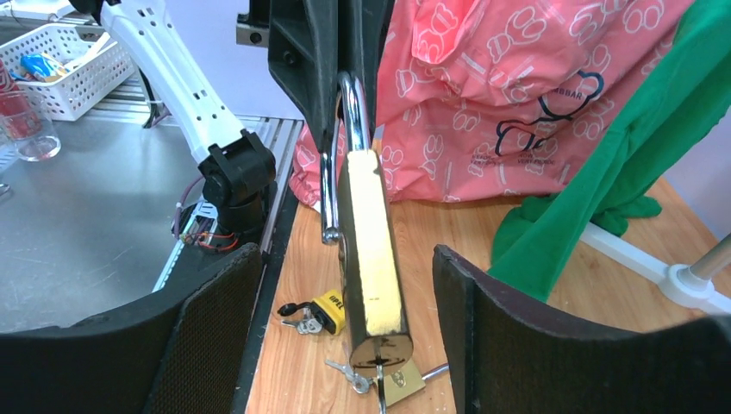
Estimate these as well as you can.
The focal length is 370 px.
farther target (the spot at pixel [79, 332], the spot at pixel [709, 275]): spot at pixel [709, 275]
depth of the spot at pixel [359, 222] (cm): 10
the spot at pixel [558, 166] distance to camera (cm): 60
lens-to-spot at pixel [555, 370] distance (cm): 6
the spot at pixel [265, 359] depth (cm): 42
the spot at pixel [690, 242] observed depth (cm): 60
